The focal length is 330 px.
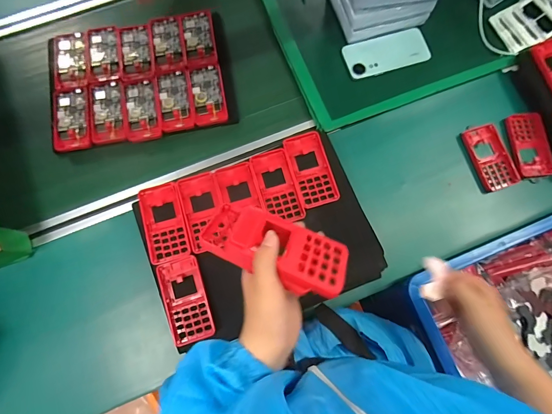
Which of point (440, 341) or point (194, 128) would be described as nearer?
point (440, 341)

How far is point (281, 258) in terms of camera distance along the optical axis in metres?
0.32

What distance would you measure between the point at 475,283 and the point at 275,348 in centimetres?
25.9

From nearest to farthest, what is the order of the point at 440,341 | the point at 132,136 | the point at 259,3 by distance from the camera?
1. the point at 440,341
2. the point at 132,136
3. the point at 259,3

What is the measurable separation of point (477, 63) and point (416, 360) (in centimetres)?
60.9

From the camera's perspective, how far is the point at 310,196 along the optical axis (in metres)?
0.54

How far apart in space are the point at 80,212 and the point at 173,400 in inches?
17.43

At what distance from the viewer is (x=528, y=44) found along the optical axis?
0.61 metres

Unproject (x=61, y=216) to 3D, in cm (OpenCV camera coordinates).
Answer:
(-38.9, 1.6, 58.9)

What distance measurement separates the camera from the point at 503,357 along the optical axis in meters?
0.36

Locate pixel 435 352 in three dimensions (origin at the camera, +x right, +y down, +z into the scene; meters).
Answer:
(0.237, 0.217, 0.484)

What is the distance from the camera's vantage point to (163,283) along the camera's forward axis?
49.8cm

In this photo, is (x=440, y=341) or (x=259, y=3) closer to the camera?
(x=440, y=341)

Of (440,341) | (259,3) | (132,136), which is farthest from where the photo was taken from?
(259,3)

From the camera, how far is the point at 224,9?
0.68m

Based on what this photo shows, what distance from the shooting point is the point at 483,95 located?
678 millimetres

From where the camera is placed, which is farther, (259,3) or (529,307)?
(259,3)

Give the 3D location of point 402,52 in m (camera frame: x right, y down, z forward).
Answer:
(0.247, -0.301, 0.633)

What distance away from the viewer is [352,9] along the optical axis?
0.57 metres

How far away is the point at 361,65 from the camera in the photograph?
61.8 centimetres

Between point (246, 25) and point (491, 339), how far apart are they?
2.221ft

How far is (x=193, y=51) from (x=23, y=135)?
35.3 centimetres

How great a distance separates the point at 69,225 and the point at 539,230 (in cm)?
82.4
